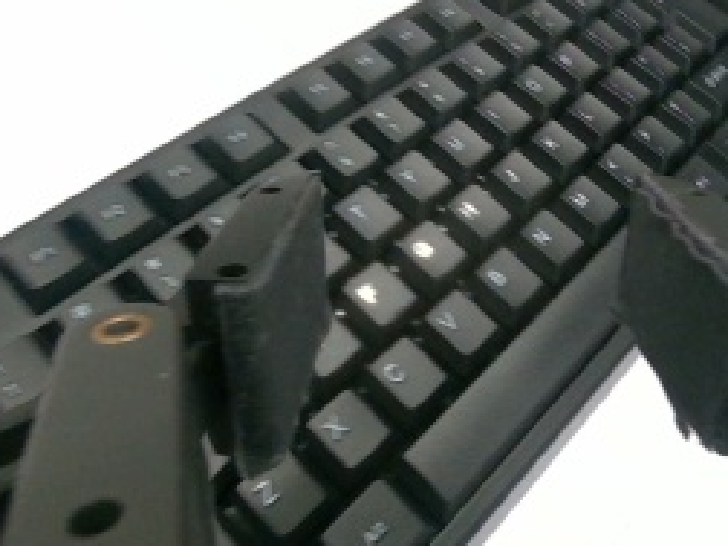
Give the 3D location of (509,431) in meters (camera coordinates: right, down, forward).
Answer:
(0.034, 0.037, 0.142)

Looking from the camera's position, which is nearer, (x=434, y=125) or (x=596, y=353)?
(x=596, y=353)

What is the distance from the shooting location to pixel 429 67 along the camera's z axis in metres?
0.199

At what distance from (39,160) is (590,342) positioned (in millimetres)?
165

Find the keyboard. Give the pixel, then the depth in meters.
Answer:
(515, 119), 0.186 meters

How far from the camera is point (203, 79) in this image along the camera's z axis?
216 mm

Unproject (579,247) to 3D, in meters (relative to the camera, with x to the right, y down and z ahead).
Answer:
(0.059, -0.007, 0.166)

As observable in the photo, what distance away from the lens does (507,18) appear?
8.39 inches

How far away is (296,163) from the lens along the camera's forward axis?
0.173 m

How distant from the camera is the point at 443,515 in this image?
133mm

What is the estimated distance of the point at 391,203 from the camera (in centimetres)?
17.4

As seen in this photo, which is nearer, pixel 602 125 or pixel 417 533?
pixel 417 533

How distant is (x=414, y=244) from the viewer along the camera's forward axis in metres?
0.162

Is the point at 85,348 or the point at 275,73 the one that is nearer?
the point at 85,348

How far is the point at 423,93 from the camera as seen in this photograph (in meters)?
0.188

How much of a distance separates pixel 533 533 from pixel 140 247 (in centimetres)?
11.9

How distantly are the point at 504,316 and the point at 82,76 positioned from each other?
0.157 m

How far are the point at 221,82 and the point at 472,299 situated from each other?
0.118 meters
